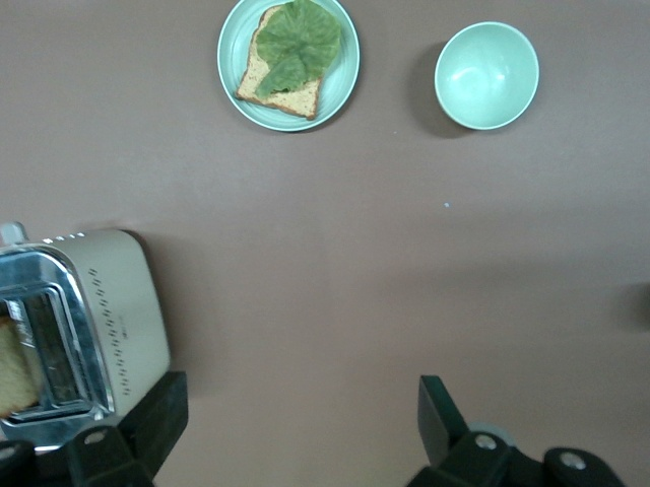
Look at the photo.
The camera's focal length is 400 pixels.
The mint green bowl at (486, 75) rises 4.7 cm from the table.
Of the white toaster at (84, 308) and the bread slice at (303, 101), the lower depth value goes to the white toaster.
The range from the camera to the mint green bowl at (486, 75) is 54.7 cm.
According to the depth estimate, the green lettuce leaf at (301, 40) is 53.5 cm from the camera.
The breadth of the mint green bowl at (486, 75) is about 13.5 cm.
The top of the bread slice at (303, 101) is 2.6 cm above the table.
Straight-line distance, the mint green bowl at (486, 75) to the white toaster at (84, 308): 60.1 cm.
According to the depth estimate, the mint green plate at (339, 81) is 56.0 cm from the camera.
